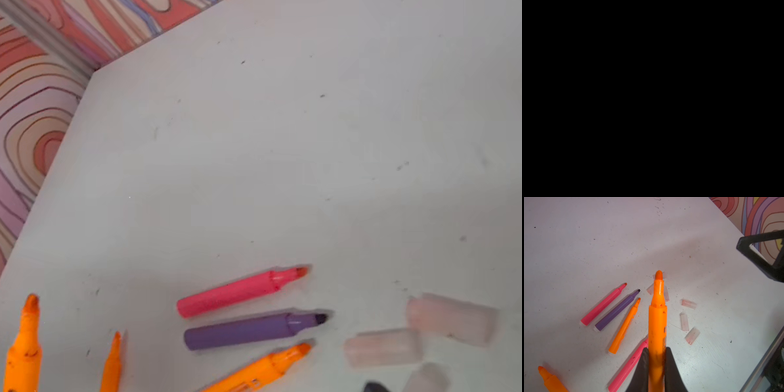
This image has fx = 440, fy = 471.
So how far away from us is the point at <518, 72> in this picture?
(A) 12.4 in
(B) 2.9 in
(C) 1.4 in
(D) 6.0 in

A

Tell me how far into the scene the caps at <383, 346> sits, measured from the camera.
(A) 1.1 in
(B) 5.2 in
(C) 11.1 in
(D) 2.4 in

C

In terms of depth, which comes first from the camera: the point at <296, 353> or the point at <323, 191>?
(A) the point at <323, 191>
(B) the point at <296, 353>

B

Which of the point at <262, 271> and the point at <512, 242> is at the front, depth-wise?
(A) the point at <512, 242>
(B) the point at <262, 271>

A

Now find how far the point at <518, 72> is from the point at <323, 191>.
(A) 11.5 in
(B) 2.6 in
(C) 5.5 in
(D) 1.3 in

C

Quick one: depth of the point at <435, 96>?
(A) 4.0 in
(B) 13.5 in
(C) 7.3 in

B

